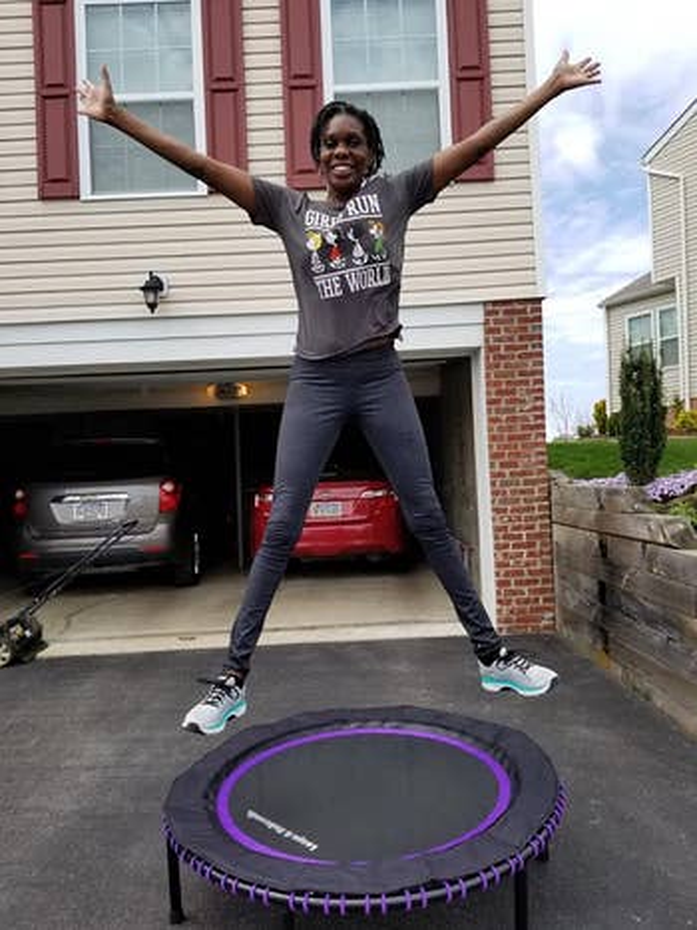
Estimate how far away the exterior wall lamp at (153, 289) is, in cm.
581.6
